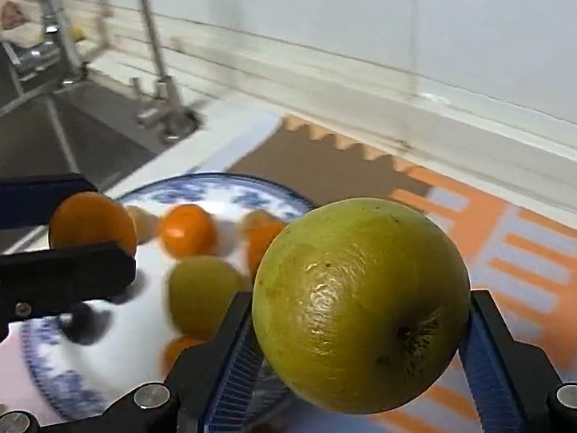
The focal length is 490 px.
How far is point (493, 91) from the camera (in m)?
0.353
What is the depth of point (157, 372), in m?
0.243
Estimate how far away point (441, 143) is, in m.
0.388
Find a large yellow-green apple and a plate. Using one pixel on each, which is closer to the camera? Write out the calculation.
Large yellow-green apple: at (360, 295), depth: about 9.5 cm
Plate: at (81, 379), depth: about 23.2 cm
Compare the depths: 9.5 < 23.2
Closer to the camera: large yellow-green apple
